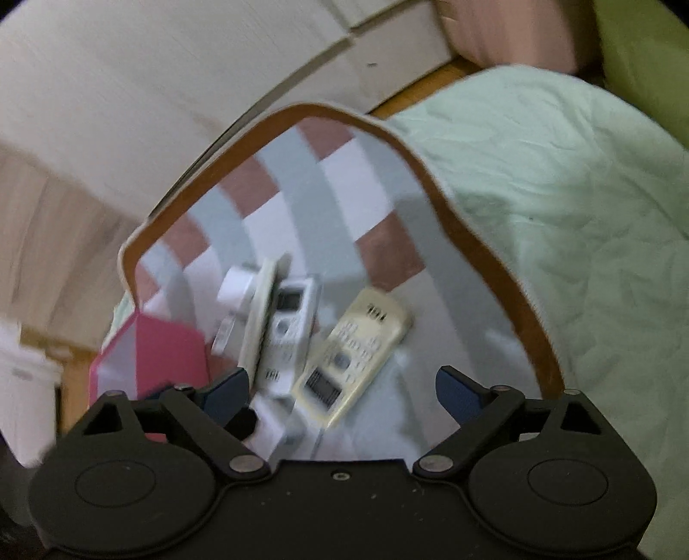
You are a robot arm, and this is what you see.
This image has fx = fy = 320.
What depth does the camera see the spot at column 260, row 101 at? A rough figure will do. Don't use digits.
Three hundred forty-four millimetres.
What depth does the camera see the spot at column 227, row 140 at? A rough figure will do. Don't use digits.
Three hundred seventy-five millimetres.
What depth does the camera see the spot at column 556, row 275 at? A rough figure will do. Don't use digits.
Two hundred three millimetres.
